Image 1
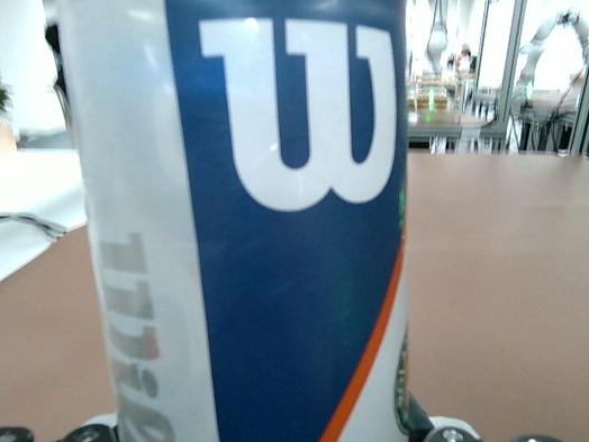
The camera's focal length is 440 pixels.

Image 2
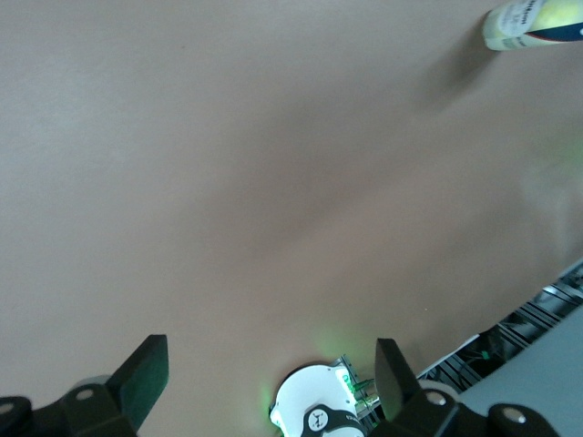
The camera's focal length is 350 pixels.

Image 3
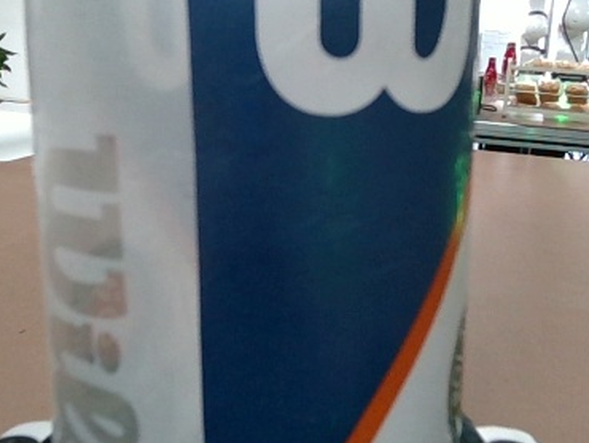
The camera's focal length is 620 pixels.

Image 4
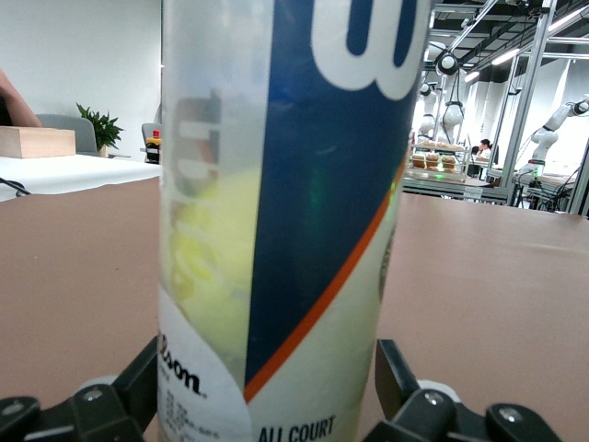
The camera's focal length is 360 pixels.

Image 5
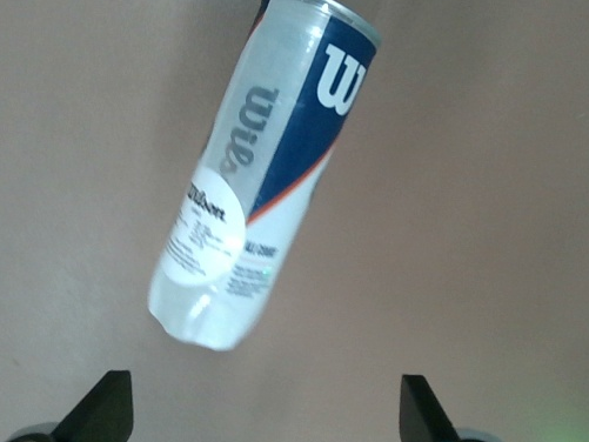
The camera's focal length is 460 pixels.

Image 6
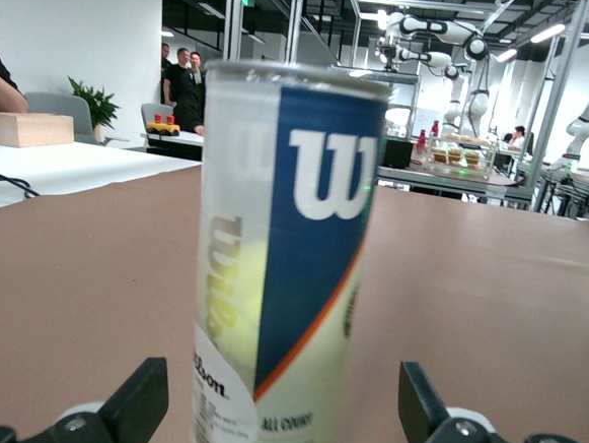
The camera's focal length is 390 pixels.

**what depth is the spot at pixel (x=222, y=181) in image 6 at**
14.4 centimetres

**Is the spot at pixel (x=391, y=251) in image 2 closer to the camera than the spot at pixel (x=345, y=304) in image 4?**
No

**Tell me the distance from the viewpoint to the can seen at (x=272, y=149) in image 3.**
7.3 centimetres

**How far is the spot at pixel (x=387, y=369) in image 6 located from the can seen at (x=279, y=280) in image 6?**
22.7 centimetres

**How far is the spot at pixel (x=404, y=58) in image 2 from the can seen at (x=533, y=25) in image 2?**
18.3 centimetres

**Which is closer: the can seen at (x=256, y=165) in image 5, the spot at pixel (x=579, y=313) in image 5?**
The can seen at (x=256, y=165) in image 5

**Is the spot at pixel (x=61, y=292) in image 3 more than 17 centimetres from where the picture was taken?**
No

